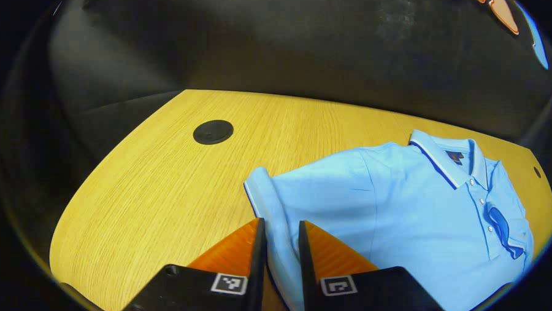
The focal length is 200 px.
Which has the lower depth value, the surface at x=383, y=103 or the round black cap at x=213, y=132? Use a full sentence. Between the surface at x=383, y=103 and the round black cap at x=213, y=132, the one more in the foreground is the round black cap at x=213, y=132.
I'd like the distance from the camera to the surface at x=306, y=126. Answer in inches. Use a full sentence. Looking through the camera, the surface at x=306, y=126 is about 10.0 in away.
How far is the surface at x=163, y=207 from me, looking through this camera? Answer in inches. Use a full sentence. From the viewpoint of this photo, the surface at x=163, y=207 is 6.1 in away.
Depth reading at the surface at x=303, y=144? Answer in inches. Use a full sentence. Measured from the camera, the surface at x=303, y=144 is 9.0 in away.
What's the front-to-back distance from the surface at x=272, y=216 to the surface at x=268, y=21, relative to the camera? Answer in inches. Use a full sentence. The depth gap between the surface at x=272, y=216 and the farther surface at x=268, y=21 is 3.1 in.
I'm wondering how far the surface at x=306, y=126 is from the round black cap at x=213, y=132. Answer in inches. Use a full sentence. Taking depth into account, the round black cap at x=213, y=132 and the surface at x=306, y=126 are 4.8 in apart.
